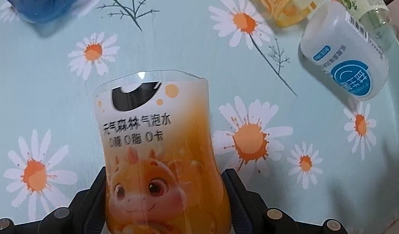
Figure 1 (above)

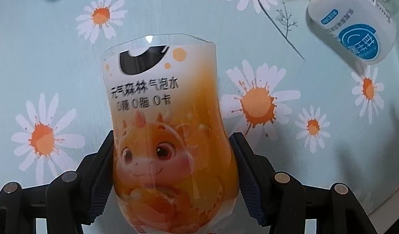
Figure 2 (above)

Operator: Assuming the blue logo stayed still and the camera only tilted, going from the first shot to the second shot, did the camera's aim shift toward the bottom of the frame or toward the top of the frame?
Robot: toward the bottom of the frame
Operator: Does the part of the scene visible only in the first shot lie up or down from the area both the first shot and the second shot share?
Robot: up
